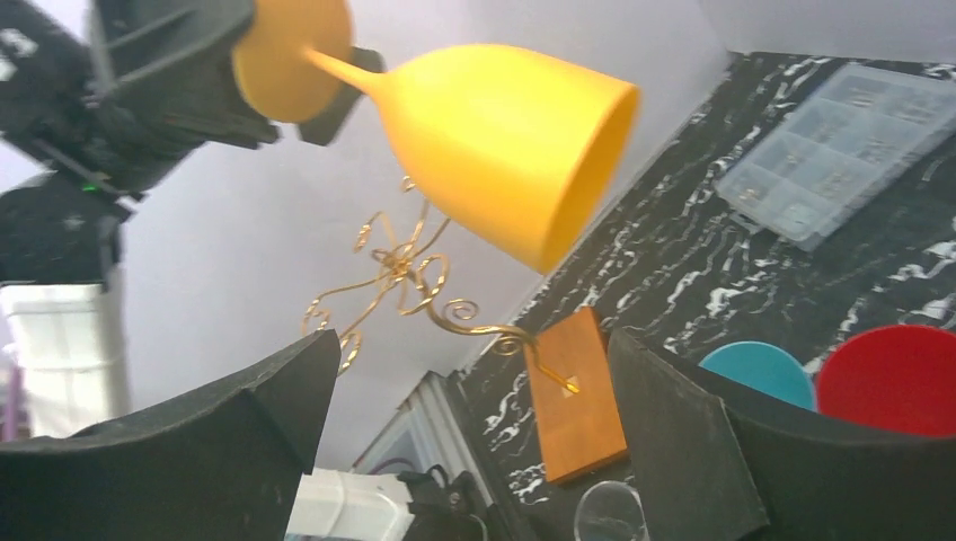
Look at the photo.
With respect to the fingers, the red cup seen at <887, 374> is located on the right.
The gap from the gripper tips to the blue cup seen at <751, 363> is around 30.1 cm.
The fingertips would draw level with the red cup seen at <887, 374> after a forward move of 6.9 cm.
